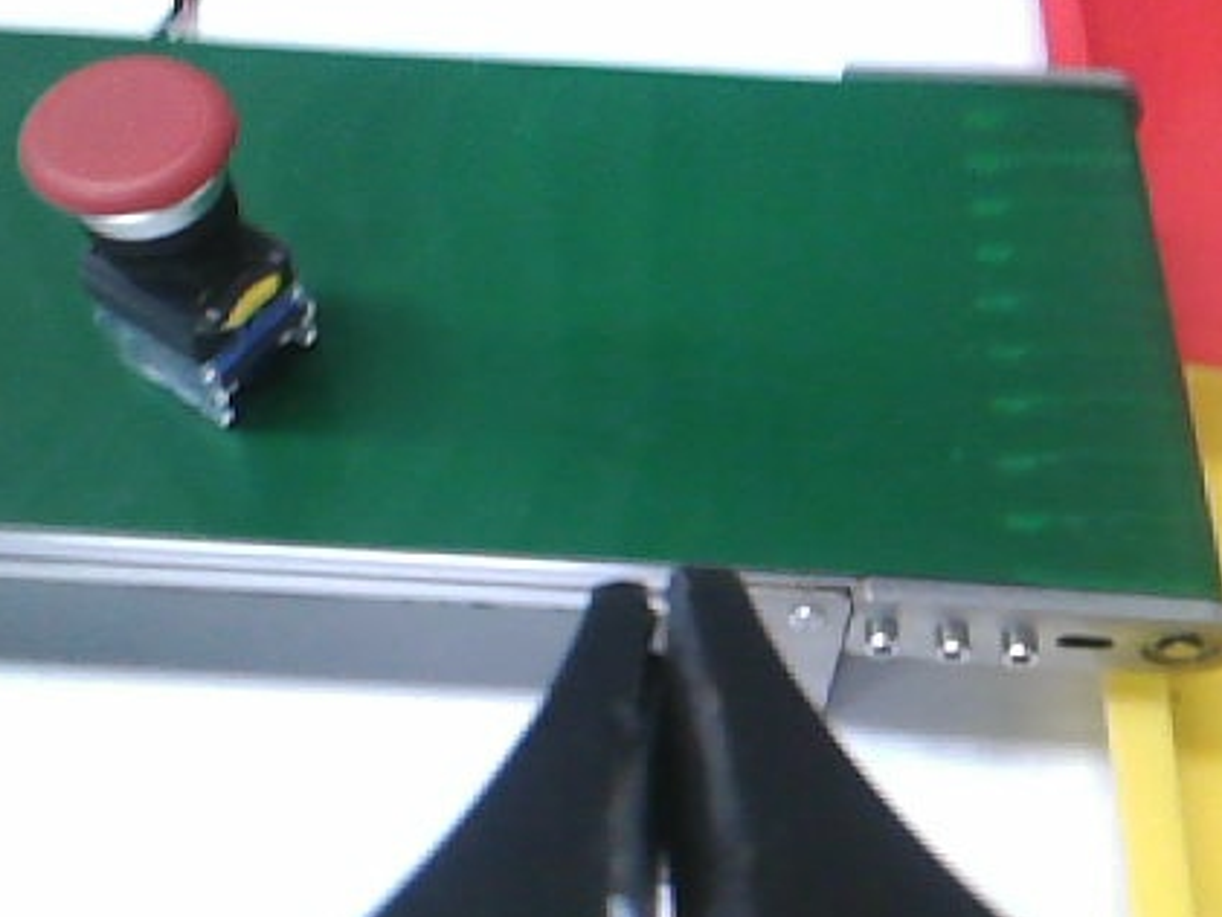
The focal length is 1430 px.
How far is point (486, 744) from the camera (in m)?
0.341
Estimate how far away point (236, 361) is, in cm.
29.8
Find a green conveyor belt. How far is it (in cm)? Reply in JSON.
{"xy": [666, 317], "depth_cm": 33.0}
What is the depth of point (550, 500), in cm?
30.1
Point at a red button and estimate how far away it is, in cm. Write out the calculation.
Location: (132, 129)
Endpoints: (21, 134), (236, 134)
Size in the image = 236 - 21 = 215 px
True size ≈ 3.8 cm
Distance = focal length · true size / size in the image = 1430 · 3.8 / 215 = 25.3 cm
